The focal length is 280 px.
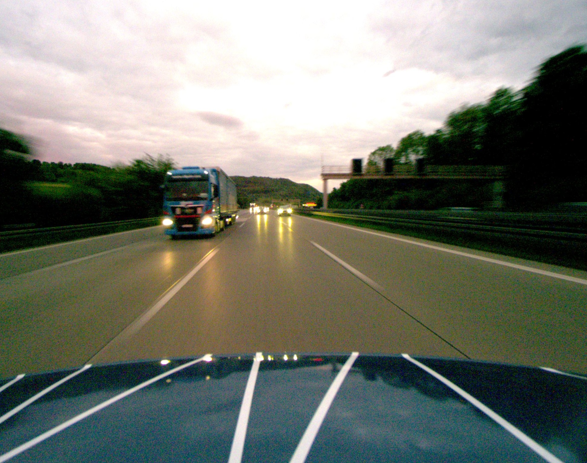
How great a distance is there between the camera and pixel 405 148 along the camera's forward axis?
75.8 metres

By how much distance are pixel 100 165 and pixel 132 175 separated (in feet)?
17.7

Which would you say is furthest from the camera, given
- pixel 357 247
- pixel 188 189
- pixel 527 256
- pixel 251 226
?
pixel 251 226

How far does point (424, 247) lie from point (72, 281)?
11.0 m

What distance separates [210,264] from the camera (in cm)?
819

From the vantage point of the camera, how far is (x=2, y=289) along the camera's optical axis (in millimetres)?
5603

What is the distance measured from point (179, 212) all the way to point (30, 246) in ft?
21.1

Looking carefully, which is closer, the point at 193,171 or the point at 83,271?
the point at 83,271

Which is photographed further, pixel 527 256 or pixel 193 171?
pixel 193 171

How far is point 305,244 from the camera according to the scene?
39.9 feet

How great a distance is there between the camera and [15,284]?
19.8 feet

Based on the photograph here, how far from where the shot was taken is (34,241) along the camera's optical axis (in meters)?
11.7

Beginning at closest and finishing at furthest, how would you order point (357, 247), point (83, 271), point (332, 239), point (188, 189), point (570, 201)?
point (83, 271) < point (357, 247) < point (332, 239) < point (188, 189) < point (570, 201)

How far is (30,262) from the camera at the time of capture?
839 centimetres

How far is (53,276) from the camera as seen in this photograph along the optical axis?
679 centimetres

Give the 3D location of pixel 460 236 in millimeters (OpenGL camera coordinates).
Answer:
(6360, -153, -12041)

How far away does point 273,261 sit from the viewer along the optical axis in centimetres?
866

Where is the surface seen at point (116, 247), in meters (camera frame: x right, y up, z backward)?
(-7.78, -0.73, -11.66)

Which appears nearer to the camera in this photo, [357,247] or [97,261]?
[97,261]

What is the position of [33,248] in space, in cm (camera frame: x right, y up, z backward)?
(-1137, -79, -1119)

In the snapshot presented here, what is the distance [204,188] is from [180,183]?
2.03 meters

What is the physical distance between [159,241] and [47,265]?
6007 mm

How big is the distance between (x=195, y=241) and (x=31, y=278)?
7.71m
